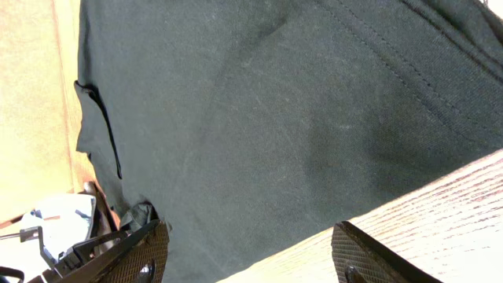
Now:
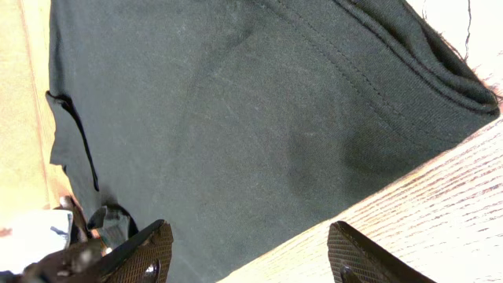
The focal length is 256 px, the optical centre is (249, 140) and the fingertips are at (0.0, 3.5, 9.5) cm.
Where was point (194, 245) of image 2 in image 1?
[215, 236]
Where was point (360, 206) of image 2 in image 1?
[394, 204]
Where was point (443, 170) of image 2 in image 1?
[493, 170]
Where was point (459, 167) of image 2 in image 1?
out of view
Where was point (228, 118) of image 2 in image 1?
[256, 109]
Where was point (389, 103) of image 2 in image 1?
[441, 95]
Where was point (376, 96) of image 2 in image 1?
[425, 87]
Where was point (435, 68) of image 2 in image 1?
[499, 57]
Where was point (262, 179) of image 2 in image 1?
[290, 172]
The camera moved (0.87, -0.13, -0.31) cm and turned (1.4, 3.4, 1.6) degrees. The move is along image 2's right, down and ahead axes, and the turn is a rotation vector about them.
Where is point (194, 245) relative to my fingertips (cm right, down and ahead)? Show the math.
In image 1: (215, 236)
Lens distortion: small
Without the rotation = (215, 236) rotated by (-1.4, -3.4, -1.6) degrees = (202, 245)
Parallax in x = 202 − 194 = 8 px, too small to triangulate
Estimated depth ≈ 27.1 cm
Right of the camera = (x − centre x) × depth / focal length = (194 − 249) × 27.1 / 256 = -5.8 cm
Down from the camera = (y − centre y) × depth / focal length = (245 − 140) × 27.1 / 256 = 11.1 cm
From the fingertips = (right, down, depth) − fingertips = (-5.8, 11.1, 27.1) − (0.0, 3.5, 9.5) = (-5.8, 7.6, 17.6) cm
Would closing now pinch that exact spot? no
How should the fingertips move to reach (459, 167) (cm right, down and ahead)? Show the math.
In image 1: out of view, so can't triangulate
Estimated depth ≈ 10.3 cm
Right of the camera ≈ 8.6 cm
Down from the camera ≈ 1.1 cm
From the fingertips = (right, down, depth) − fingertips = (8.6, 1.1, 10.3) − (0.0, 3.5, 9.5) = (8.6, -2.4, 0.8) cm
Would closing now pinch that exact spot? no
